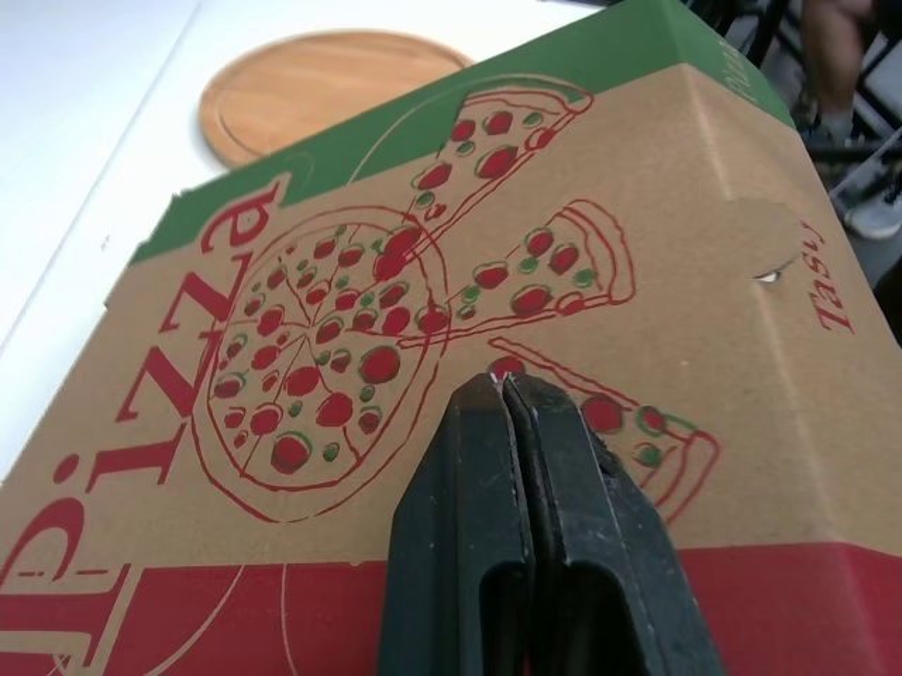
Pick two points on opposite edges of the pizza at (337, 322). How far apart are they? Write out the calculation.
Actual span ≈ 8.6 cm
Edge pixels: (258, 515), (385, 207)
Apparent span = √((385 − 258)² + (515 − 207)²) = 333 px
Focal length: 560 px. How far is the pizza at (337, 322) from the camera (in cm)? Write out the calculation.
Depth = focal length × actual span ÷ apparent span = 560 × 8.6 ÷ 333 = 14.5 cm
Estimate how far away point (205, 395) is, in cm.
15.0
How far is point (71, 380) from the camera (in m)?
0.198
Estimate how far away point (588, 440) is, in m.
0.074
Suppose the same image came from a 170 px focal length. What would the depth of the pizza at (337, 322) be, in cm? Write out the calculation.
Depth = focal length × actual span ÷ apparent span = 170 × 8.6 ÷ 333 = 4.4 cm
